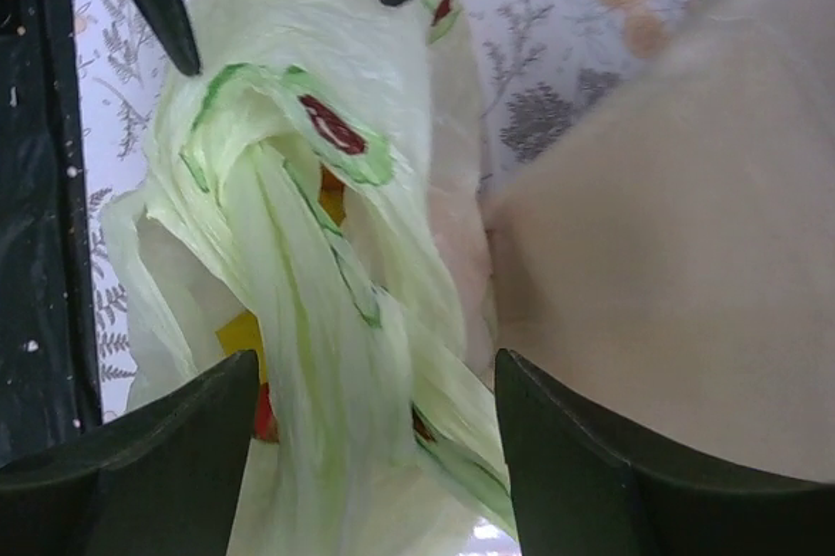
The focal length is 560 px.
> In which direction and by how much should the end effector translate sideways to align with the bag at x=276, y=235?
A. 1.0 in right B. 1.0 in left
B
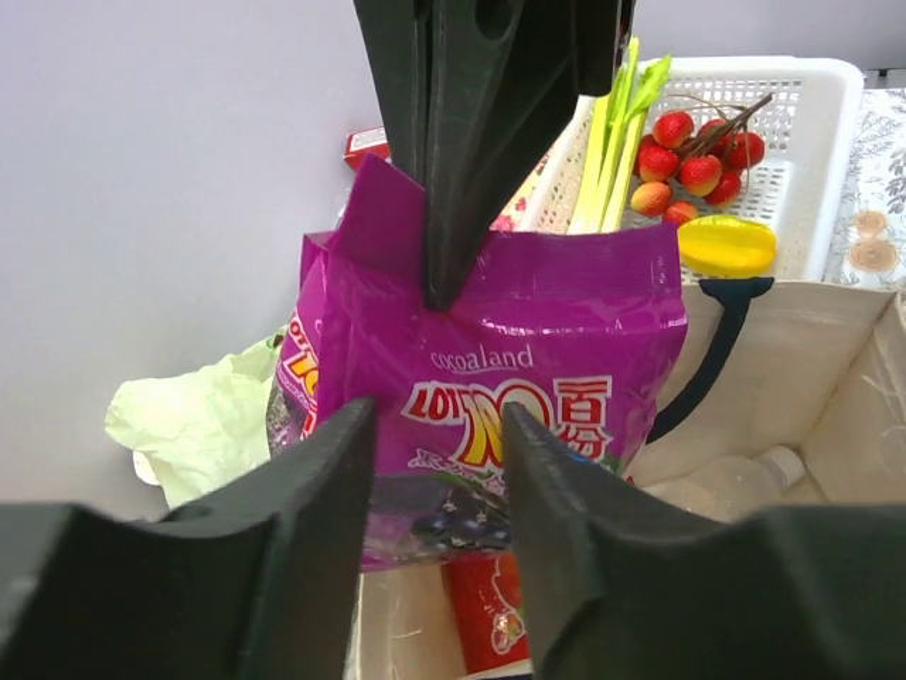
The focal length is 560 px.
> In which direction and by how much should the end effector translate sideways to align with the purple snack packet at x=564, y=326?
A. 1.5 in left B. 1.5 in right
B
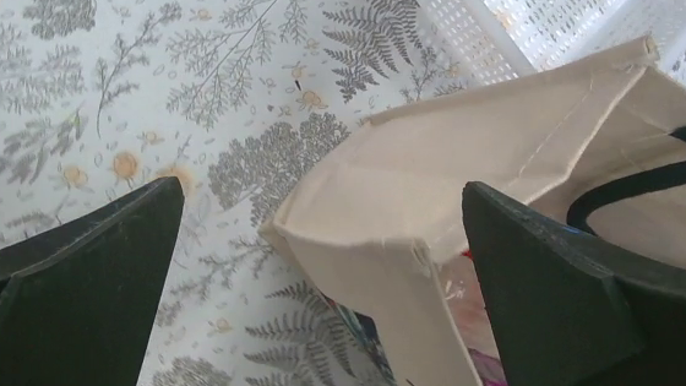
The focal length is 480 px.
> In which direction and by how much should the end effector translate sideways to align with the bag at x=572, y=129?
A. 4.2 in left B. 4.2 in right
B
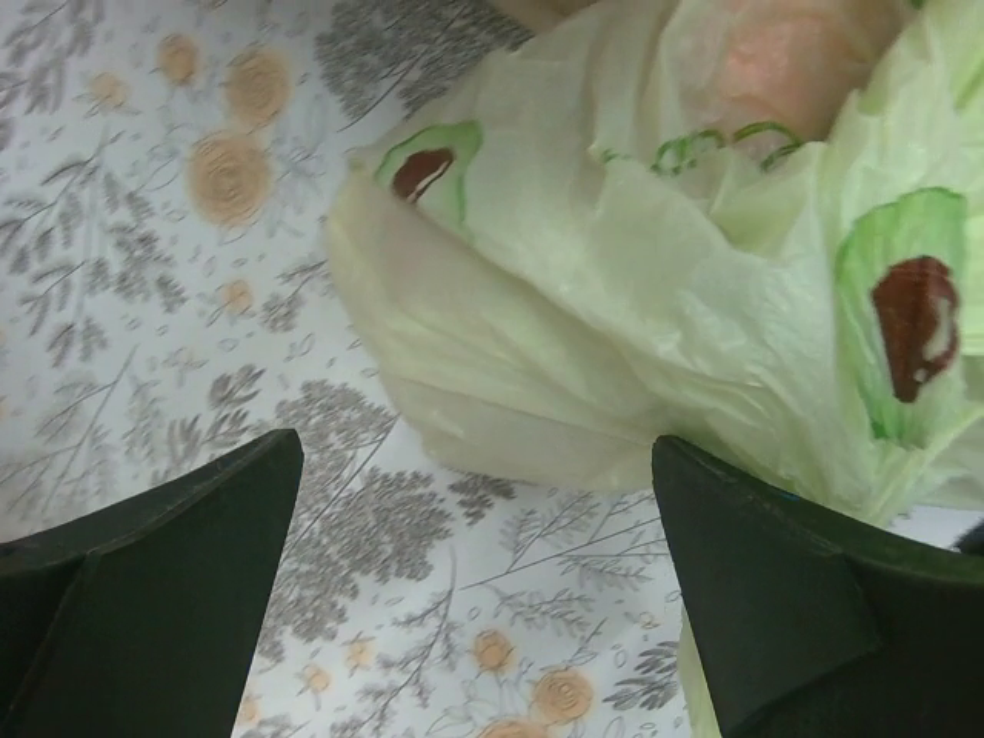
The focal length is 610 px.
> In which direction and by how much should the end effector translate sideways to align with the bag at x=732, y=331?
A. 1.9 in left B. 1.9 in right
B
